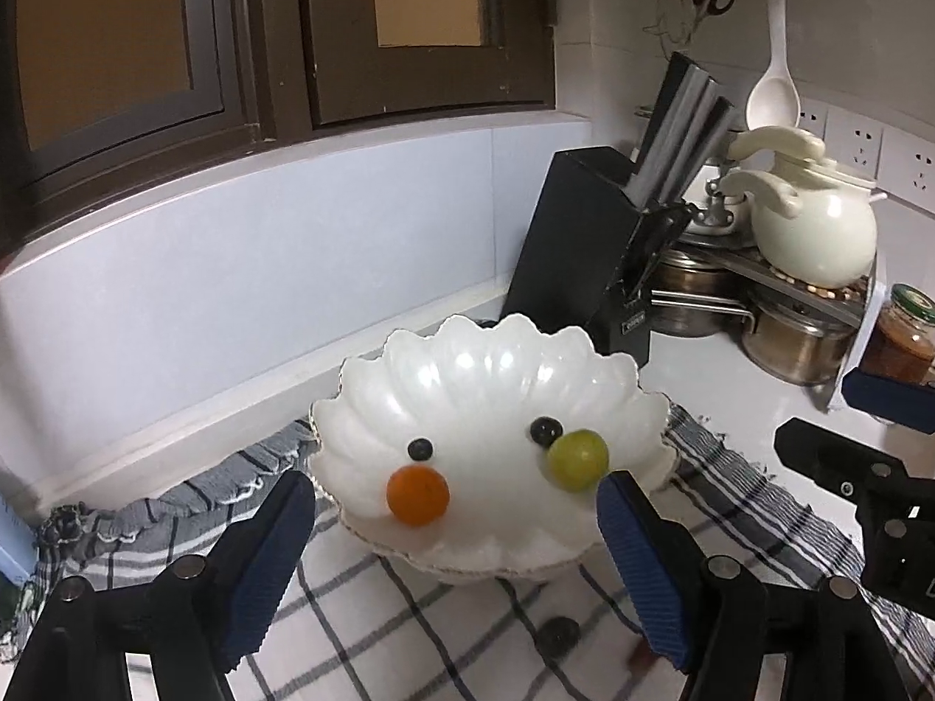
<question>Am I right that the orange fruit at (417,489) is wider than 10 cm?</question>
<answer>No.</answer>
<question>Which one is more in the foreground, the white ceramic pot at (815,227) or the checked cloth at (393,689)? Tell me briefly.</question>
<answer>The nearer one is the checked cloth.</answer>
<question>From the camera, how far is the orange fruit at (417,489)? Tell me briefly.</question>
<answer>It's 31.2 cm away.</answer>
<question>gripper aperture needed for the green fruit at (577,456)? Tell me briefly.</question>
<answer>My estimate is 4.6 cm.</answer>
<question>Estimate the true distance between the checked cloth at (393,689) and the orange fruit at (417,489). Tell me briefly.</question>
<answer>That's roughly 14.3 cm.</answer>
